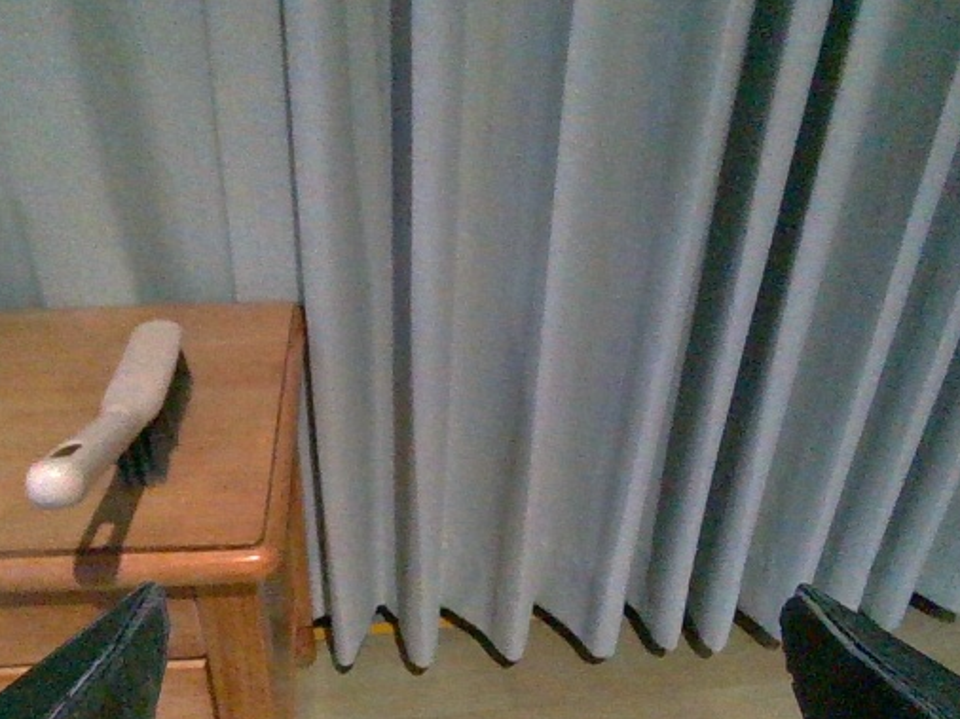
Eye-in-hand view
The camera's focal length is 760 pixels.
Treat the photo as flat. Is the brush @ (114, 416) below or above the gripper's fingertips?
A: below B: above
B

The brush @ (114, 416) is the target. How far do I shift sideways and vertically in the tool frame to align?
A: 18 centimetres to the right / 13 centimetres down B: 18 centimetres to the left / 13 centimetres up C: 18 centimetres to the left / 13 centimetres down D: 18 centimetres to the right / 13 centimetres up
C

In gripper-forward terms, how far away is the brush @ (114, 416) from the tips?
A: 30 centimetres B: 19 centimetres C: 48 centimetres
A

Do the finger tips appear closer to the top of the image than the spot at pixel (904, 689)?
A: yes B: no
A

